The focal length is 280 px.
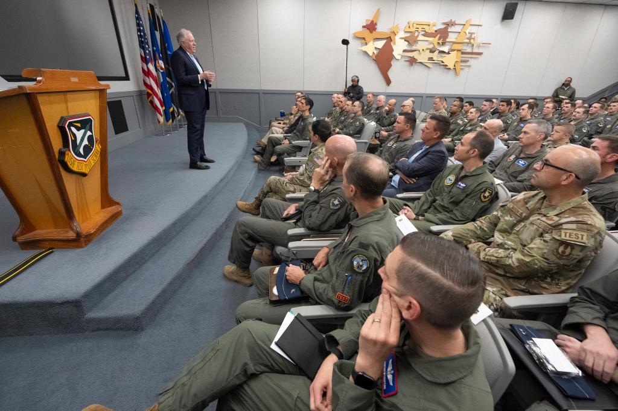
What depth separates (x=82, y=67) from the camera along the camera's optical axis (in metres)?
3.27

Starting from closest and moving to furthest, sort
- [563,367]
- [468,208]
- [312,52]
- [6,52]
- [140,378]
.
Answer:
[563,367], [140,378], [468,208], [6,52], [312,52]

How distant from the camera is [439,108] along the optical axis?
5.00 m

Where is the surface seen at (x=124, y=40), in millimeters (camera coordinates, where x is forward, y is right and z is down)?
(4047, -2705, -2422)

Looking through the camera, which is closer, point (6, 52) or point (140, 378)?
point (140, 378)

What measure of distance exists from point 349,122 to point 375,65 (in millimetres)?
2985

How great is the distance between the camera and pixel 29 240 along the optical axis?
1.58 metres

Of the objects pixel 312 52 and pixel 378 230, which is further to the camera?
pixel 312 52

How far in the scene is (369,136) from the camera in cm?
364

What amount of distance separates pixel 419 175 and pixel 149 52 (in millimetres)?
4381

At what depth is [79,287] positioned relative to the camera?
4.65 feet

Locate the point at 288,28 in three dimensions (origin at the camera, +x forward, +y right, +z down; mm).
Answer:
(6266, -458, -4010)

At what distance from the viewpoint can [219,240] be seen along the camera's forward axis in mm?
2420

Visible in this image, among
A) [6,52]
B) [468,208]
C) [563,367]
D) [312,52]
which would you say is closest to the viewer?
[563,367]

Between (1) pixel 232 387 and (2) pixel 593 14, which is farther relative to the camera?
(2) pixel 593 14

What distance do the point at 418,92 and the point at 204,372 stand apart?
25.0 feet

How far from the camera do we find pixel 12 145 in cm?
140

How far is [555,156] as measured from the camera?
1262 millimetres

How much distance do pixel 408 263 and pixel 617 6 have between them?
10.5 metres

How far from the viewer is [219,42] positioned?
623 cm

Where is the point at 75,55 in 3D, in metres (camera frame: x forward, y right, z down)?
(3.18, -2.68, -1.72)

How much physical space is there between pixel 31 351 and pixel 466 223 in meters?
2.52

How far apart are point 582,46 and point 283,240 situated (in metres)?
9.64
